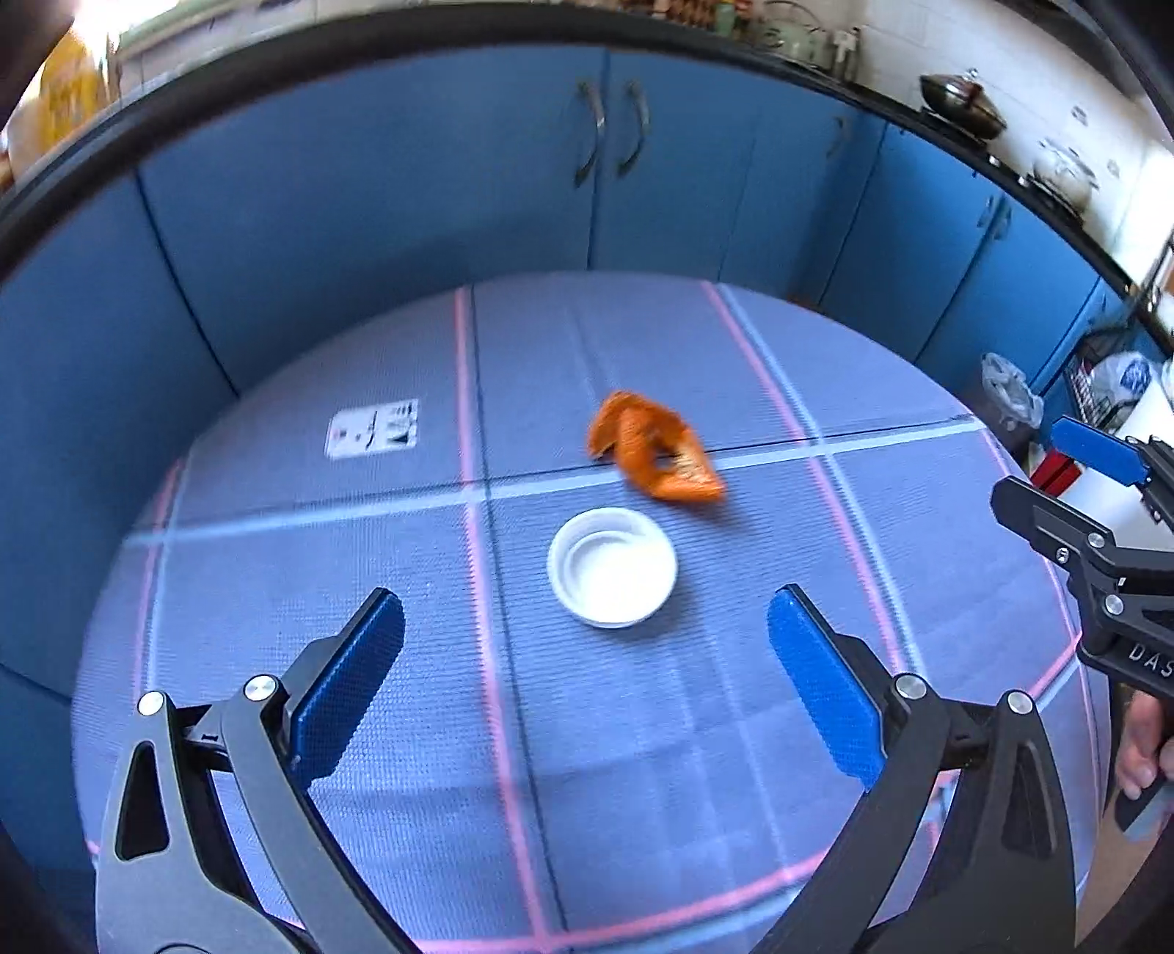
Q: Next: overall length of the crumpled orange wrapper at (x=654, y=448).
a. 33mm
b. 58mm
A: b. 58mm
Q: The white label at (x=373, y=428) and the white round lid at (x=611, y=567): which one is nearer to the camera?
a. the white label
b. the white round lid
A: b. the white round lid
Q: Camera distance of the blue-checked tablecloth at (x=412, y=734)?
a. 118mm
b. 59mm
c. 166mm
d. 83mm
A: a. 118mm
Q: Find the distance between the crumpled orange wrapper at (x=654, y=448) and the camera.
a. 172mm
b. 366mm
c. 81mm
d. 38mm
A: a. 172mm
